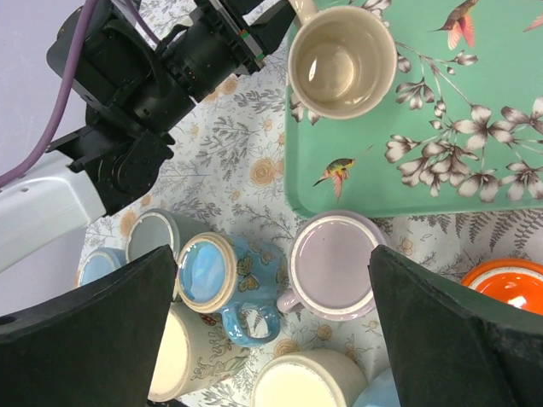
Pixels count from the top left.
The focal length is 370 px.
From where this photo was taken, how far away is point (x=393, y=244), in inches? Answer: 16 in.
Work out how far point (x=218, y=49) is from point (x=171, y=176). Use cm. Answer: 30 cm.
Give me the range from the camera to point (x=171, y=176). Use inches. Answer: 24 in.
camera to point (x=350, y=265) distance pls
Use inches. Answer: 13 in.
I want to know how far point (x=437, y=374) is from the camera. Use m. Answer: 0.09 m.
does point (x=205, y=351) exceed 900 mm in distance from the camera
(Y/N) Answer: N.
